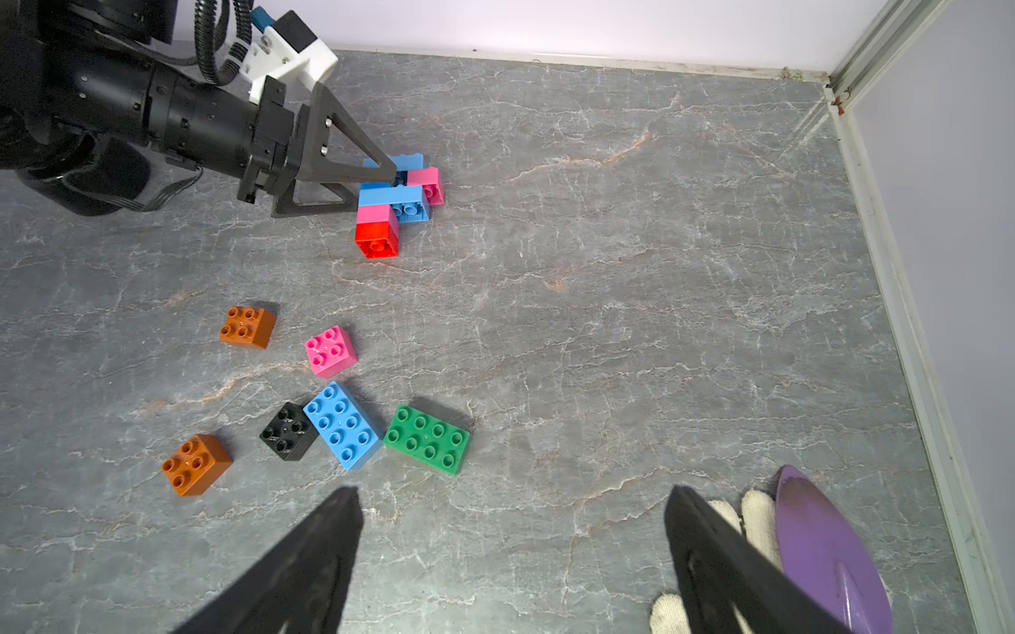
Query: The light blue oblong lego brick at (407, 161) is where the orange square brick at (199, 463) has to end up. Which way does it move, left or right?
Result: right
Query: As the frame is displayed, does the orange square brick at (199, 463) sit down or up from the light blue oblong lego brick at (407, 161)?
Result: down
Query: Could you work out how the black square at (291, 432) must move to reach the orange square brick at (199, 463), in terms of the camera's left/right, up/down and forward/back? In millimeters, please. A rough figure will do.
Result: 67 left; 20 down; 9 back
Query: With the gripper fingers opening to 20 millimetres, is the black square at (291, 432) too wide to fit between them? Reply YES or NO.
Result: YES
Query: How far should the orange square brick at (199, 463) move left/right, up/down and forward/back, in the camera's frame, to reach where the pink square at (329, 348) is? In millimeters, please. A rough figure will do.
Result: 88 right; 81 up; 31 forward
